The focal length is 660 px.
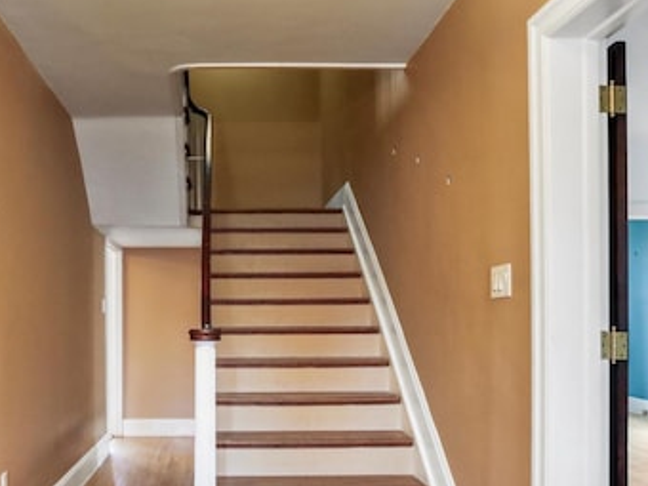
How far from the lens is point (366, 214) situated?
4.61 m

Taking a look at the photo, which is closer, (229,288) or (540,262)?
(540,262)

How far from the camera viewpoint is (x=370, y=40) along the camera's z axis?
316 centimetres

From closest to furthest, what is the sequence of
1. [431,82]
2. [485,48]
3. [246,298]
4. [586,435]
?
[586,435] → [485,48] → [431,82] → [246,298]

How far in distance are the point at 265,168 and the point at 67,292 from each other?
3.40m

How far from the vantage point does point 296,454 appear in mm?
3128

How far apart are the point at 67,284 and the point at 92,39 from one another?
5.32ft

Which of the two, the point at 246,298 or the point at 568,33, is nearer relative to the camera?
the point at 568,33

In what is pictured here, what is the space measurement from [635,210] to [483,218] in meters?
3.53

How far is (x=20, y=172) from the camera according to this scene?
291 centimetres

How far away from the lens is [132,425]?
6015mm

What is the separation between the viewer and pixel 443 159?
2974 mm

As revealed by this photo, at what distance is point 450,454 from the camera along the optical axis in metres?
2.81

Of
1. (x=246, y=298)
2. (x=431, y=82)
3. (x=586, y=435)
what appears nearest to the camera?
(x=586, y=435)

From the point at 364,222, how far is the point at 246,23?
2.07 metres

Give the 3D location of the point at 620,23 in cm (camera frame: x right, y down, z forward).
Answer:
(81, -60, 208)

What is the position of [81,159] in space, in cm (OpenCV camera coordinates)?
(-159, -55, 419)

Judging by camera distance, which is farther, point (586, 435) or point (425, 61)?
point (425, 61)

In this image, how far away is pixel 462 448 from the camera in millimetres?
2689

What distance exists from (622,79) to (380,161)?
81.4 inches

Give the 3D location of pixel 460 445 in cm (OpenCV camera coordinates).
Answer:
(54, 82, 271)

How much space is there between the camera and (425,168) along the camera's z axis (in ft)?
10.5

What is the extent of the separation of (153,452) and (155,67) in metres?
3.35
